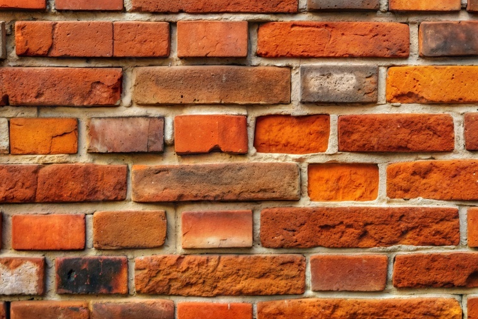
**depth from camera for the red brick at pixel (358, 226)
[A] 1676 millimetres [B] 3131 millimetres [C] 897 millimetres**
[C]

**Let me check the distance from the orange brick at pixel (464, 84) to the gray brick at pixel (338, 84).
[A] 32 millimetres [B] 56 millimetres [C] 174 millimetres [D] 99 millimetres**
[C]

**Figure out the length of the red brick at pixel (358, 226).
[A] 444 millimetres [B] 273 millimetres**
[B]

